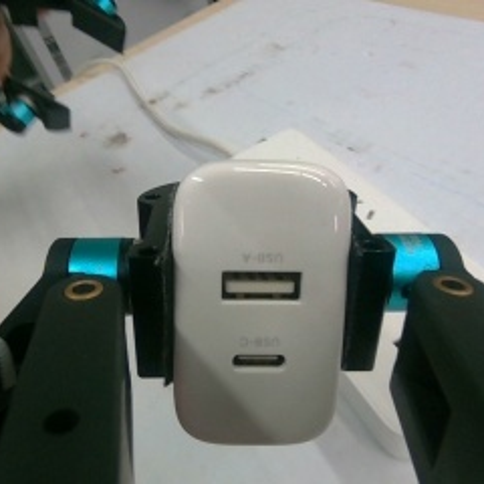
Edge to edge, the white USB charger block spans 0.034 m.
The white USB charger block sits 0.088 m from the camera.
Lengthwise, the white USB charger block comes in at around 0.059 m.
